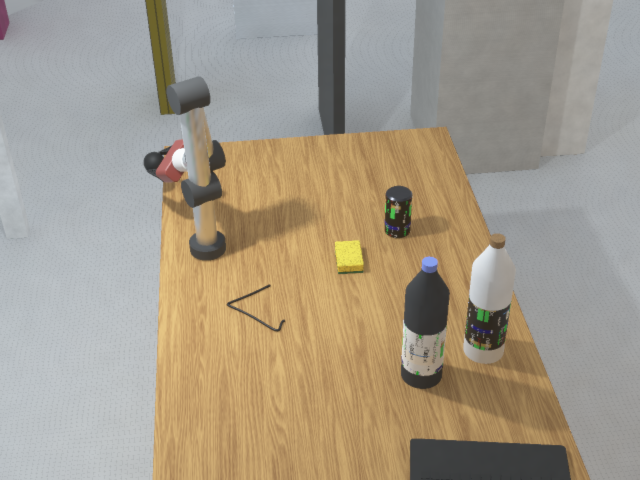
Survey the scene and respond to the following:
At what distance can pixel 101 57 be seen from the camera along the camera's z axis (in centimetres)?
461.7

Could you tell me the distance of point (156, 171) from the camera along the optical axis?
2.382m

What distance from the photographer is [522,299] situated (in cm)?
320.3

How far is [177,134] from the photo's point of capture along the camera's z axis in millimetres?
4055

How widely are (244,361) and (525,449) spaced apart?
0.622 m

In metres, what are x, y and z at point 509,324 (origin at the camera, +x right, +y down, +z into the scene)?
(0.428, 0.191, 2.153)

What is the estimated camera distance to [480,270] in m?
1.925

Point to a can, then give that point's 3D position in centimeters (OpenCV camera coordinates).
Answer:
(398, 211), at (19.4, -7.0, 234.8)

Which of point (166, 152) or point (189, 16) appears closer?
point (166, 152)

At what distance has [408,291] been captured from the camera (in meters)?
1.882

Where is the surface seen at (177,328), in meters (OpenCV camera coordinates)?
(-0.323, 0.200, 2.157)

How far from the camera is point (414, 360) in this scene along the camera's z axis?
1.958 m

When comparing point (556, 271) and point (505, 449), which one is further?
point (556, 271)

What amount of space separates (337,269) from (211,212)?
1.094ft

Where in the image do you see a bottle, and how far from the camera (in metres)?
(489,303), 1.951 metres

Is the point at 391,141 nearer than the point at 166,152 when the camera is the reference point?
No

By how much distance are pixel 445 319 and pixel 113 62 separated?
10.214ft

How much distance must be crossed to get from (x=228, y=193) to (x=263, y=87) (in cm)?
188.5

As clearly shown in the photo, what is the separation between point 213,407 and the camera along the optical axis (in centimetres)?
197.0
